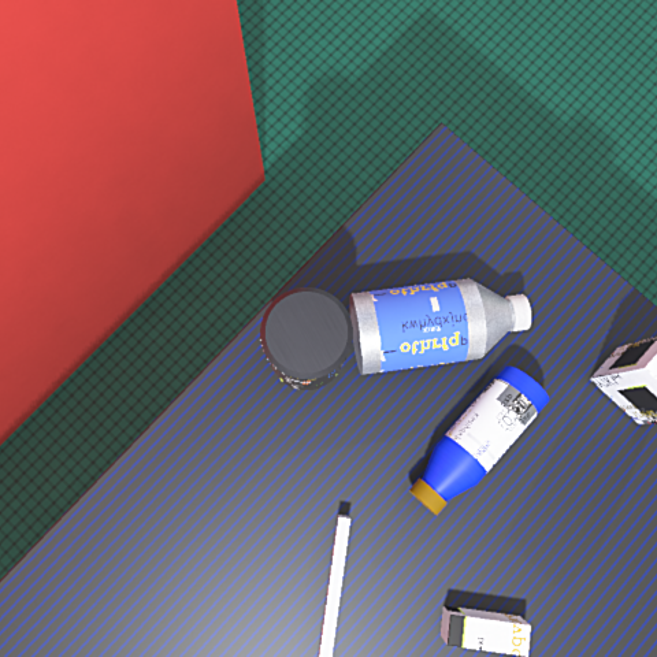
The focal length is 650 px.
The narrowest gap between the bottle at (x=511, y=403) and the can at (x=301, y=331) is 10.2 centimetres.
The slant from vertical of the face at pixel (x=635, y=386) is 0°.
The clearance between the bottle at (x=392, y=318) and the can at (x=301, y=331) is 0.9 centimetres.
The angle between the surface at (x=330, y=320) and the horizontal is 0°.
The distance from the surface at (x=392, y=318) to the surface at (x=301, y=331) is 9.1 centimetres.
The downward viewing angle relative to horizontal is 81°.
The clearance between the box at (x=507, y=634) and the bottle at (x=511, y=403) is 7.6 centimetres.
